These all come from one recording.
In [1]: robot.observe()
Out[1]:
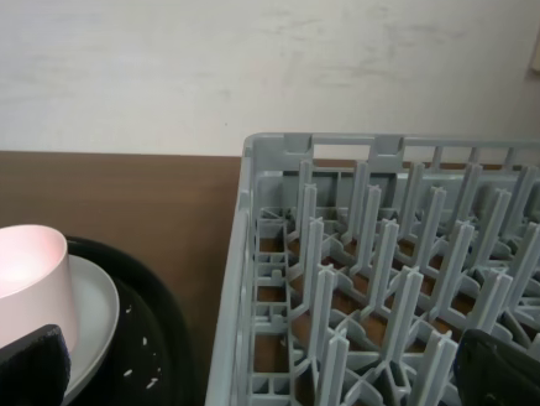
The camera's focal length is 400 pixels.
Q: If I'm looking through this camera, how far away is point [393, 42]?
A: I'd say 551 mm.
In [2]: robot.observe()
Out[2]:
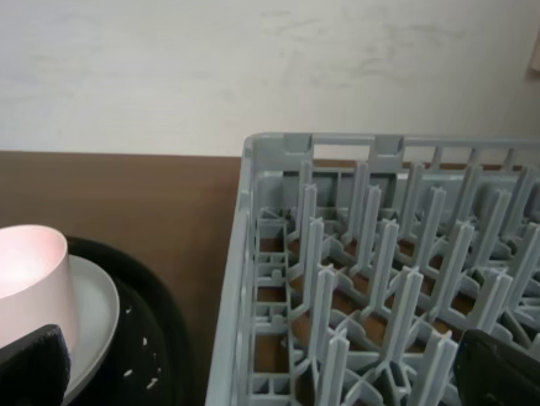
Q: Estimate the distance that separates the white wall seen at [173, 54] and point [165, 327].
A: I get 403 mm.
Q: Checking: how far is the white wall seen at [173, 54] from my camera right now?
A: Estimated at 561 mm.
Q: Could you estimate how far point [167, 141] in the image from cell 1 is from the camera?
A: The camera is 620 mm from point [167, 141] in the image from cell 1.
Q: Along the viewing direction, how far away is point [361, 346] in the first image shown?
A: Somewhere near 292 mm.
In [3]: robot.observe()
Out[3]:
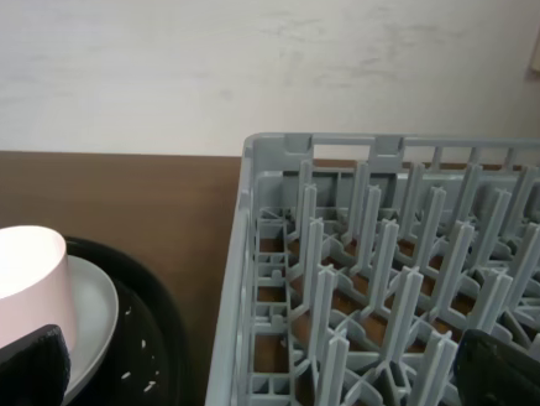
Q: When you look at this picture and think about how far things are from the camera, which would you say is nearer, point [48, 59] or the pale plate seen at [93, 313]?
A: It's the pale plate seen at [93, 313].
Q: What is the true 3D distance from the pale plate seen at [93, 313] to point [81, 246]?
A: About 87 mm.
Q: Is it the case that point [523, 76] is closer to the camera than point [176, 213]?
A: No.
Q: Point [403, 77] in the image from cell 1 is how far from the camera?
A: Close to 572 mm.
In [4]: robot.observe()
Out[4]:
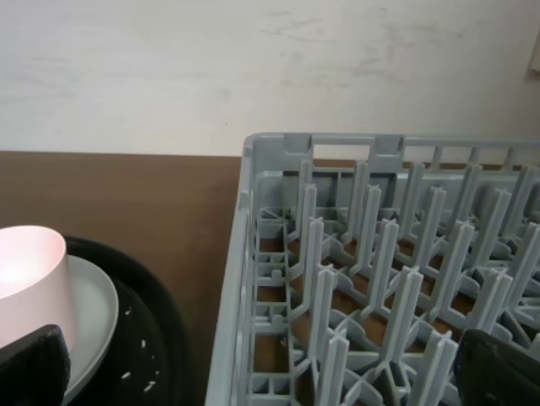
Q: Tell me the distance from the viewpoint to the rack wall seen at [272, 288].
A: I'd estimate 352 mm.
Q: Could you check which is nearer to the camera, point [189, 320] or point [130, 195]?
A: Point [189, 320] is closer to the camera.
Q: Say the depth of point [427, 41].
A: Its depth is about 549 mm.
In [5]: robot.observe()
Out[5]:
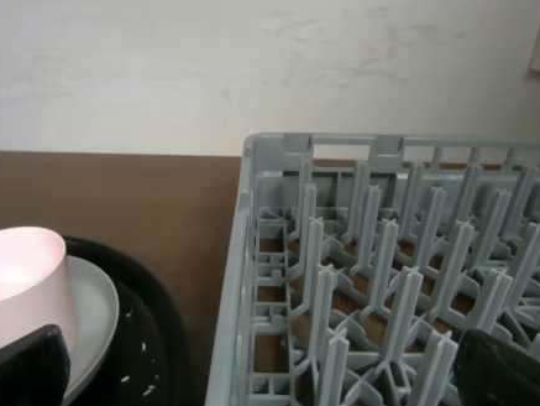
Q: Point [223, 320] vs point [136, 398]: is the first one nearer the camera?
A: Yes.
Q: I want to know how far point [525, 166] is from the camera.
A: It's about 404 mm away.
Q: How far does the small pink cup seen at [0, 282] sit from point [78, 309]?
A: Around 66 mm, point to point.
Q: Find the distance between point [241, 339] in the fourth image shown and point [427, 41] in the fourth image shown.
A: roughly 504 mm
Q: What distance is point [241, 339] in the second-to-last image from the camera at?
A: Approximately 207 mm.
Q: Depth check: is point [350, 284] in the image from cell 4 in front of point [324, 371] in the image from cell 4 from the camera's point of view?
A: No.
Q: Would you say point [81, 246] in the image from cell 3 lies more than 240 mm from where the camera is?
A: Yes.
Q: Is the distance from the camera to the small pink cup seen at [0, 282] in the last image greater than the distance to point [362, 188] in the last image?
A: No.
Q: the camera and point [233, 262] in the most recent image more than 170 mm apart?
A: Yes.
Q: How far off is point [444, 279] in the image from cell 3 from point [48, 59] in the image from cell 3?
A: Straight line: 586 mm.
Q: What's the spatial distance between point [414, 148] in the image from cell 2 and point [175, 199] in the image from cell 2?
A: Around 300 mm, point to point.
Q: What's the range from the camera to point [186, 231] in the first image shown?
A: Approximately 446 mm.
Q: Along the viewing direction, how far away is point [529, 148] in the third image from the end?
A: 426 mm from the camera.
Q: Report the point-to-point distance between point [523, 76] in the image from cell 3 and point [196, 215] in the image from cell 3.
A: About 491 mm, straight-line.
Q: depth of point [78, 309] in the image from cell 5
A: Roughly 324 mm from the viewpoint.
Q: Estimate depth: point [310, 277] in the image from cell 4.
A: The camera is 316 mm from point [310, 277] in the image from cell 4.
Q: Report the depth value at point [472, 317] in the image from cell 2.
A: Its depth is about 303 mm.
